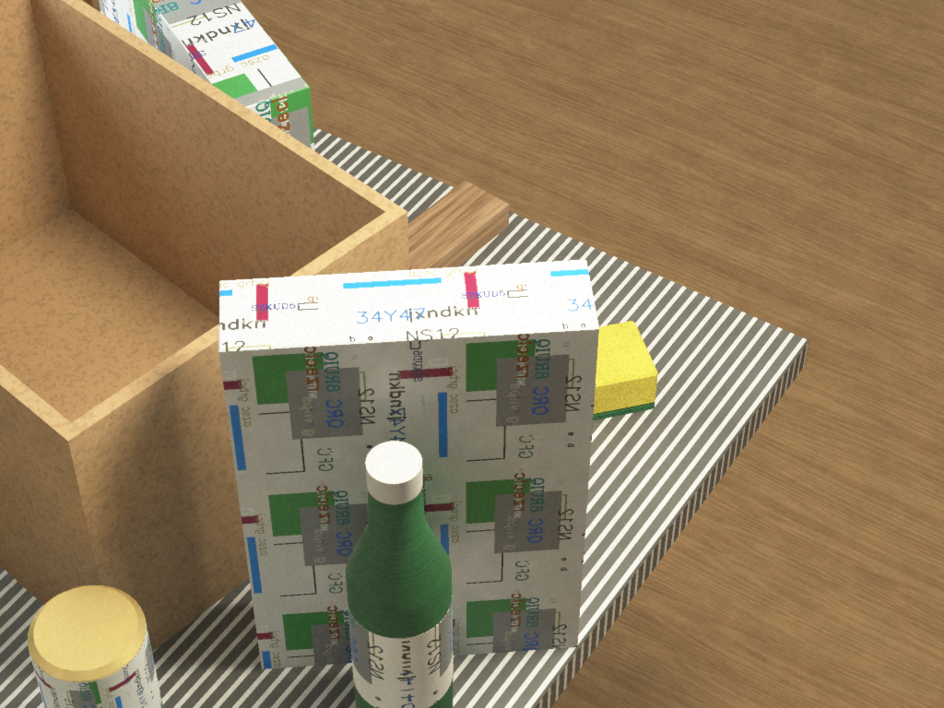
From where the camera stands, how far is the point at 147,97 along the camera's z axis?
1.304 m

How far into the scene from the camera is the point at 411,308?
1.011 metres

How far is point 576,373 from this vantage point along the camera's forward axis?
1.025m

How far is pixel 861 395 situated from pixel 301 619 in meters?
1.518

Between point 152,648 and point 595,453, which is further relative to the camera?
point 595,453

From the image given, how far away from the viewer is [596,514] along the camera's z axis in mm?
1281

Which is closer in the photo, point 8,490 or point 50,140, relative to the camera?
point 8,490

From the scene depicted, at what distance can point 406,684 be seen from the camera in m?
1.102

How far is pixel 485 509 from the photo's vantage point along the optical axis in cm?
110.0

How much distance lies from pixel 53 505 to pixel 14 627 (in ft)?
0.478

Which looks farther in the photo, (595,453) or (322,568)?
(595,453)

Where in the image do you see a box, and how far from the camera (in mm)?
(439, 393), 1026 mm

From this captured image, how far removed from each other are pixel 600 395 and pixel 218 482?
296 millimetres

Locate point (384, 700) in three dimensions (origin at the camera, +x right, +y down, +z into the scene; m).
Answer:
(-0.051, 0.203, 1.116)

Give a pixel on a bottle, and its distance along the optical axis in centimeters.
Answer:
(399, 592), 104.7 centimeters

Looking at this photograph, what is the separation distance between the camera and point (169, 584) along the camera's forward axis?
3.866 feet

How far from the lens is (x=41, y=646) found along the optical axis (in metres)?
1.057

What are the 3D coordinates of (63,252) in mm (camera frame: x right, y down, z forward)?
(-313, -78, 1459)

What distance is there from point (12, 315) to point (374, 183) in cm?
30.4
